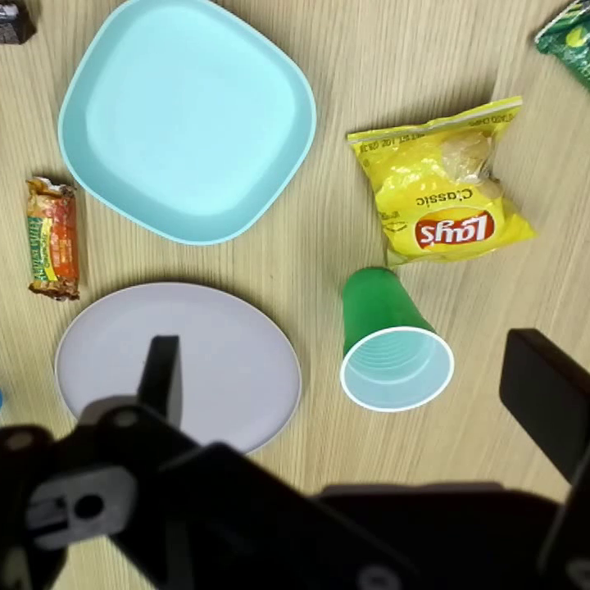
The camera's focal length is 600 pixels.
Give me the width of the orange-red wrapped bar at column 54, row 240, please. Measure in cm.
4.3
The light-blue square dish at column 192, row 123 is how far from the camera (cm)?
50.2
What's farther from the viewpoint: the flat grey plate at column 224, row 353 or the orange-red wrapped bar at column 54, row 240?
flat grey plate
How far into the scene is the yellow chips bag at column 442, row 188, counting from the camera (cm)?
47.8
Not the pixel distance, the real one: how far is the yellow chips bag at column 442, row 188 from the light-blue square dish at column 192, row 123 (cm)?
21.0
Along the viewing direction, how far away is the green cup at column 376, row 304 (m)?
0.524
